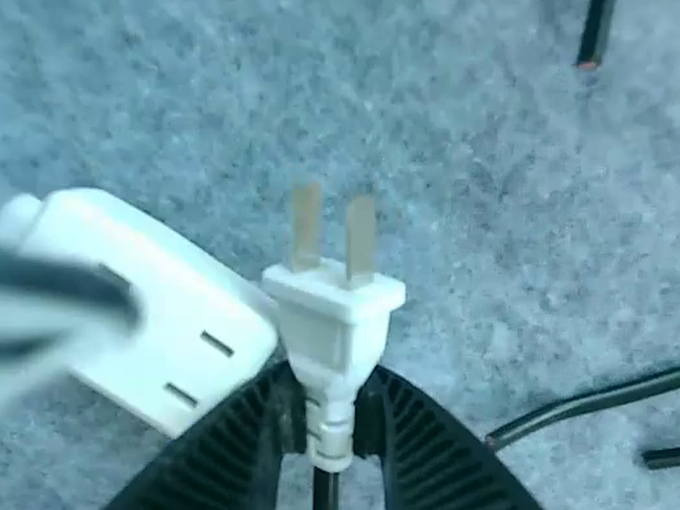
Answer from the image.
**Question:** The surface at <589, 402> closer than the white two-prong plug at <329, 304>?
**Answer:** Nope.

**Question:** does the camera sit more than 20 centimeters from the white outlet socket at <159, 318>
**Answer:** Nope.

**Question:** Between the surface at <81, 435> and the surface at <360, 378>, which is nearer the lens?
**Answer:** The surface at <360, 378>.

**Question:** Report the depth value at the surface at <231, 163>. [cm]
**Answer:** 14.5 centimeters.

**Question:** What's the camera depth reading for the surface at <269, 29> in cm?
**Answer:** 14.3 centimeters.

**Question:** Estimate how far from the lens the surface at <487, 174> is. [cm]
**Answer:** 14.8 centimeters.

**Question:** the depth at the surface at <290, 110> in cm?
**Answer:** 14.5 centimeters.

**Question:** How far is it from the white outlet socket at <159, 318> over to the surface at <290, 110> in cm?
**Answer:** 5.8 centimeters.

